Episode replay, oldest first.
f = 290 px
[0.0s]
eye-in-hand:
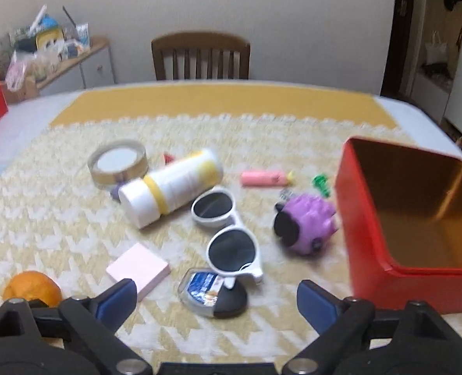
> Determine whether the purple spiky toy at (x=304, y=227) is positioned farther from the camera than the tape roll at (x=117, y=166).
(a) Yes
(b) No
b
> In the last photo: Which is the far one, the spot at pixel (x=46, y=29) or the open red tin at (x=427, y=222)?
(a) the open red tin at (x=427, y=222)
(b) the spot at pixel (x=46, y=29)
b
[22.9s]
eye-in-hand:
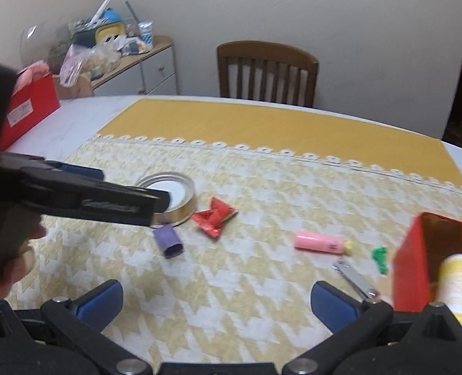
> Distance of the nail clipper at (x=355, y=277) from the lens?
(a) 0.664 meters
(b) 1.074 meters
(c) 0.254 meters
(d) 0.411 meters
c
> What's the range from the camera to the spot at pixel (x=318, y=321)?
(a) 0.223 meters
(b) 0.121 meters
a
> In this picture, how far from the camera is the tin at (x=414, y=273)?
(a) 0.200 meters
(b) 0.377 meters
a
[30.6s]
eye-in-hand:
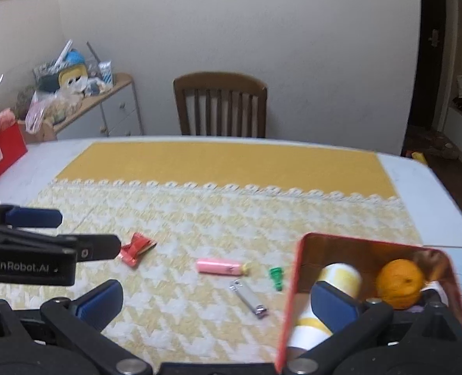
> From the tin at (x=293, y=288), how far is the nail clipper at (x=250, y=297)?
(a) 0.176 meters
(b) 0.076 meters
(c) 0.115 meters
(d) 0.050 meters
b
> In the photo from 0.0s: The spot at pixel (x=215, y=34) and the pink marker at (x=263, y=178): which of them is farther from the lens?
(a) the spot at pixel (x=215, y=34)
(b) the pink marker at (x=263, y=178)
a
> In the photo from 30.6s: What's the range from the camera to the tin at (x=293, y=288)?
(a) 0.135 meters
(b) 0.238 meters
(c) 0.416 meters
b
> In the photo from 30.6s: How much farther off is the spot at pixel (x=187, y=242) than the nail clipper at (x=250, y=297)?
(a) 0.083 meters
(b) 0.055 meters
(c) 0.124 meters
a
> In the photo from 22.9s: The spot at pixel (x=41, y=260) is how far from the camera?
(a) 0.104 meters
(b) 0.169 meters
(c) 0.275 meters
c
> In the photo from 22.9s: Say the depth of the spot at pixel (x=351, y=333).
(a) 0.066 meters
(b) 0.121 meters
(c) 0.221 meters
a
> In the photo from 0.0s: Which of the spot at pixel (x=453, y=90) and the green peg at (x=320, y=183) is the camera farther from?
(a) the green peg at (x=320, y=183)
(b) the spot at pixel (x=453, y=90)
b
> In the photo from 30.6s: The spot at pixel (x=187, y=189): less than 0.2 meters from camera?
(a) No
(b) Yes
a
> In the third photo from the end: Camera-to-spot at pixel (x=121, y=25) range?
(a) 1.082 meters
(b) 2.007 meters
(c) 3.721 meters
a
